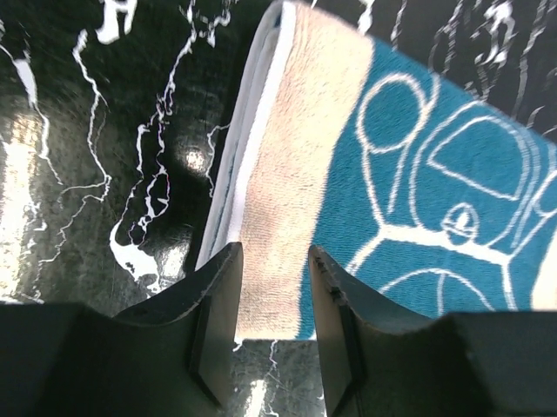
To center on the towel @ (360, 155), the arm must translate right.
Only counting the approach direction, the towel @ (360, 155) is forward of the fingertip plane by 65 mm.
